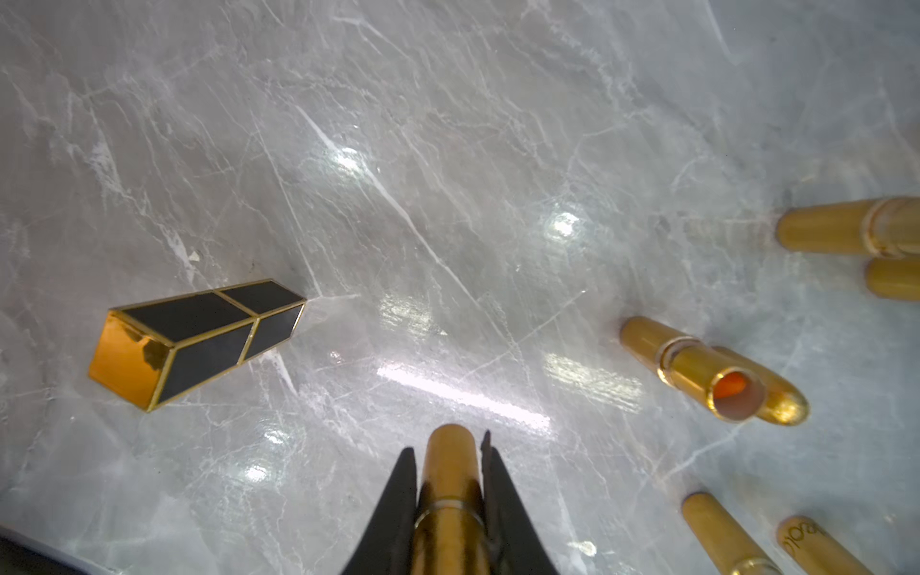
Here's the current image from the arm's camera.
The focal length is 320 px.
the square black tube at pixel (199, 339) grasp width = 3.0 cm
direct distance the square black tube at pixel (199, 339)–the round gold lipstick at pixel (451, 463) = 8.8 cm
